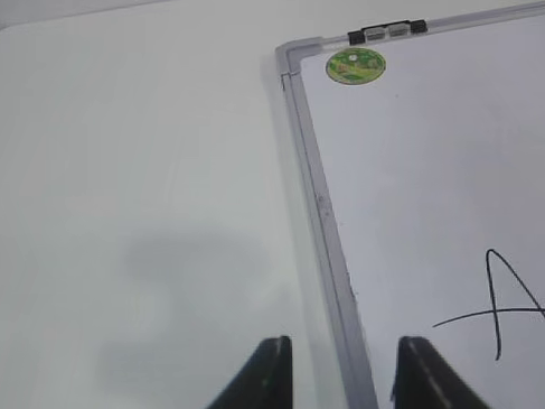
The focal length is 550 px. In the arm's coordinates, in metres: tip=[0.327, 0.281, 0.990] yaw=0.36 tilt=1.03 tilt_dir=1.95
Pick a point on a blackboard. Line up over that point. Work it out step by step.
Blackboard: pixel (325, 222)
Going straight down, the gripper lands: below the image
Error right in the image ≈ -0.016 m
Error up in the image ≈ 0.193 m
Image right, in the arm's axes = (cos(yaw), sin(yaw)) = (cos(0.36), sin(0.36)) = (0.936, 0.352)
Image up, in the arm's axes = (-sin(yaw), cos(yaw)) = (-0.352, 0.936)
Move = error right × image right + error up × image up = -0.016 × (0.936, 0.352) + 0.193 × (-0.352, 0.936) = (-0.083, 0.175) m
Goal = tip + move = (0.327, 0.281) + (-0.083, 0.175) = (0.244, 0.456) m
Distance to move = √((-0.083)² + 0.175²) = 0.194 m
Already lined up (within 0.02 m)? 0.194 ≥ 0.02, so no
